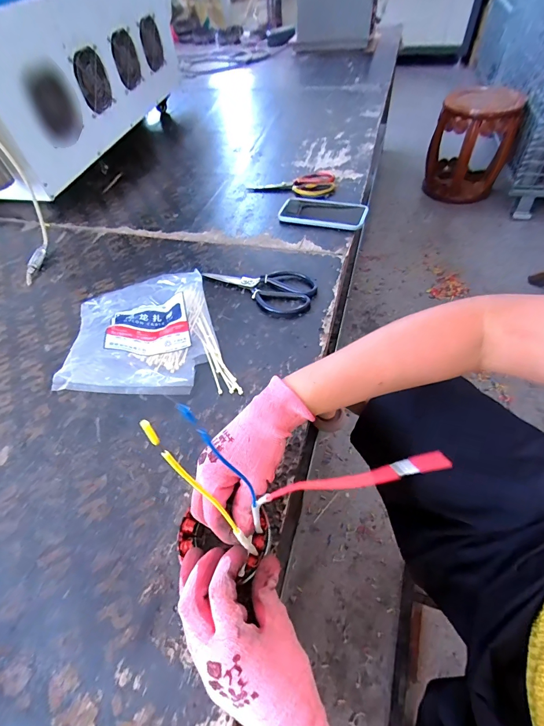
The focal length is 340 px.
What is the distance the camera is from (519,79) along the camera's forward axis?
142.6 cm

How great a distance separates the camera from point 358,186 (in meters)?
0.746

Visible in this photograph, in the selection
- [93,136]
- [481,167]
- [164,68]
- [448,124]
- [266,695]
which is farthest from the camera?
[481,167]

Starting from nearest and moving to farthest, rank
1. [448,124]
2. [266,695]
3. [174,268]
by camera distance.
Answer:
[266,695] < [174,268] < [448,124]

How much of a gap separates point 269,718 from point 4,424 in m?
0.450

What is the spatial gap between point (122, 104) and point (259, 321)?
81.8cm

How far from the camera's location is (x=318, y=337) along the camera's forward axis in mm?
495

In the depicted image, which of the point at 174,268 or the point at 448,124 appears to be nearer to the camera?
the point at 174,268

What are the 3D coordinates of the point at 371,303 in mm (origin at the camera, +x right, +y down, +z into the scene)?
(379, -227, 1292)

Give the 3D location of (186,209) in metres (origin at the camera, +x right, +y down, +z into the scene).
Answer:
(-0.193, -0.344, 0.765)

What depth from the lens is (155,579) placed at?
0.330 m

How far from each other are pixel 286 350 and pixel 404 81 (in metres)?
2.422

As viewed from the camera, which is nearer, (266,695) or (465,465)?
(266,695)

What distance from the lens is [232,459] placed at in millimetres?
290

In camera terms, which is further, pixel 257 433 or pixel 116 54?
pixel 116 54

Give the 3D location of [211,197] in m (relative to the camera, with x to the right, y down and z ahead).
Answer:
(-0.139, -0.380, 0.780)

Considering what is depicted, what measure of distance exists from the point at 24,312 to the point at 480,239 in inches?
64.22

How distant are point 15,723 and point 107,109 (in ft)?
3.583

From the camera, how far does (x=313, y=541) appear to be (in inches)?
32.53

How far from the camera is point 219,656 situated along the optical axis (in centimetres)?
24.1

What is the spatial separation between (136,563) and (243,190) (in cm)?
77.3

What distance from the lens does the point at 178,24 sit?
173.7 cm

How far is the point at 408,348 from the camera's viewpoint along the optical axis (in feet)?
0.985
